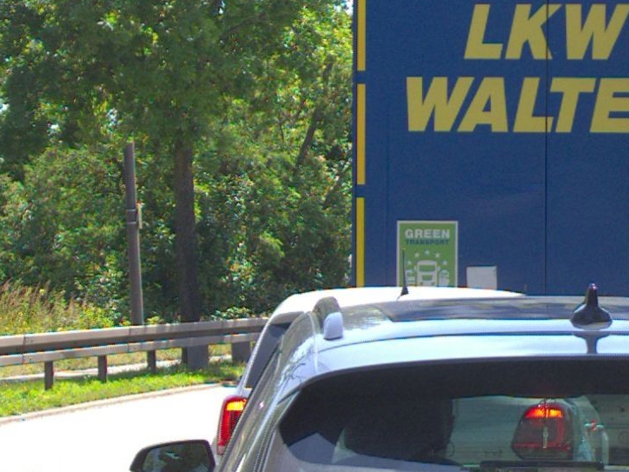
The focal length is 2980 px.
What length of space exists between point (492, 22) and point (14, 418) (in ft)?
33.9

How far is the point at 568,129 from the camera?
63.5 ft

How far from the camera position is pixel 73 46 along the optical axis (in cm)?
4032

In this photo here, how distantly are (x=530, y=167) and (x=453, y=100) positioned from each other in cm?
67

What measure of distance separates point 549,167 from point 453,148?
0.64 meters

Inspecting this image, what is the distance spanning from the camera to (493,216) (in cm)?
1941

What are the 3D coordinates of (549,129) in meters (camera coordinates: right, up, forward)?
(1.53, 0.69, 19.38)

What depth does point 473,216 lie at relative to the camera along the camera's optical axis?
19455 mm

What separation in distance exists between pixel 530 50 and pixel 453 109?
629mm

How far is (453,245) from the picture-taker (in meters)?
19.5

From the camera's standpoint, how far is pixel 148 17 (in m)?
38.6

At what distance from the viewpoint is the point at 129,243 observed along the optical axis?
53583 mm

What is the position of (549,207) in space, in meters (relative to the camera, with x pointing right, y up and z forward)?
(1.53, 0.19, 19.37)

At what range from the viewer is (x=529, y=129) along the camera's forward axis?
63.6ft

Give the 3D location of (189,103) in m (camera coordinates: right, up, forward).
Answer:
(-1.69, 1.79, 40.57)

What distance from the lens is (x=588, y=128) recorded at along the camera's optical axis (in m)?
19.3

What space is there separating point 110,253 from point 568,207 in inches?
1352

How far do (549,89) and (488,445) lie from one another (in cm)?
1457
